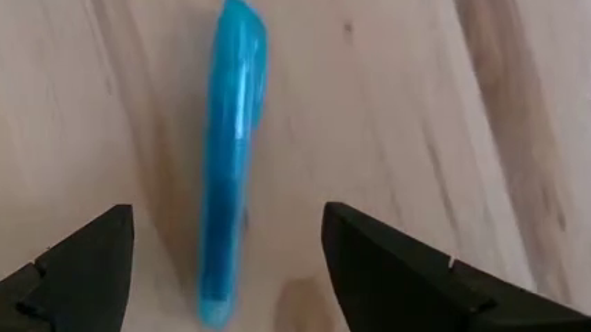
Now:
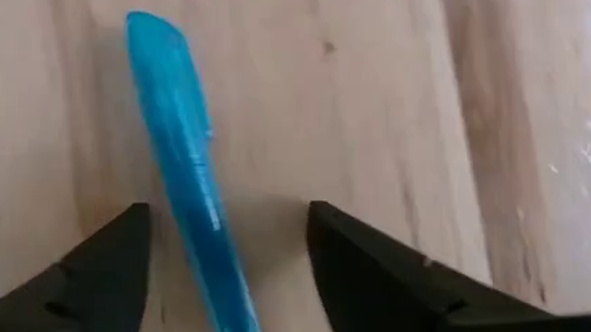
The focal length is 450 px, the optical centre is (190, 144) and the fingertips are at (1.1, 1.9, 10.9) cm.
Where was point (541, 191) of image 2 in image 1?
[552, 129]
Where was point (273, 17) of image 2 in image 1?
[295, 6]
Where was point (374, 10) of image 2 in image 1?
out of view
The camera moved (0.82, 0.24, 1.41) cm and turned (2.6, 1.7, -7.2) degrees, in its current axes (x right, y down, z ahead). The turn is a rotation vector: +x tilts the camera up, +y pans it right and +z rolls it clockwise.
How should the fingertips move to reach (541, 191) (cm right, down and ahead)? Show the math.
Match in image 1: (552, 129)
Lens distortion: small
Without the rotation = (552, 129) rotated by (-2.6, -1.7, 7.2) degrees = (529, 193)
Shift in x = 529 - 541 = -12 px
Pixels from centre = 529 - 190 = 339 px
Depth = (focal length × move right - pixels from centre × move ahead) / shift = (450 × 0.82 - 339 × 1.41) / (-12) = (369 - 477.99) / (-12) = -108.99 / (-12) = 9.1 cm
Right of the camera = (x - centre x) × depth / focal length = (541 - 190) × 9.1 / 450 = 7.1 cm
Down from the camera = (y - centre y) × depth / focal length = (191 - 144) × 9.1 / 450 = 1.0 cm
From the fingertips = (right, down, depth) - fingertips = (7.1, 1.0, 9.1) - (1.1, 1.9, 10.9) = (6.0, -0.9, -1.8) cm
Would the fingertips close on that exact spot? no
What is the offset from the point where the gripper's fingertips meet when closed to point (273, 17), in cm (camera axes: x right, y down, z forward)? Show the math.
Match in image 1: (295, 6)
Lens distortion: small
Without the rotation = (295, 6) rotated by (-2.6, -1.7, 7.2) degrees = (295, 42)
Shift in y = 42 - 17 = 25 px
Pixels from centre = 42 - 144 = -102 px
Depth = (focal length × move down - pixels from centre × move ahead) / shift = (450 × 0.24 - (-102) × 1.41) / 25 = (108 - (-143.82)) / 25 = 251.82 / 25 = 10.1 cm
Right of the camera = (x - centre x) × depth / focal length = (273 - 190) × 10.1 / 450 = 1.9 cm
Down from the camera = (y - centre y) × depth / focal length = (17 - 144) × 10.1 / 450 = -2.9 cm
From the fingertips = (right, down, depth) - fingertips = (1.9, -2.9, 10.1) - (1.1, 1.9, 10.9) = (0.8, -4.8, -0.8) cm
Would the fingertips close on that exact spot? no
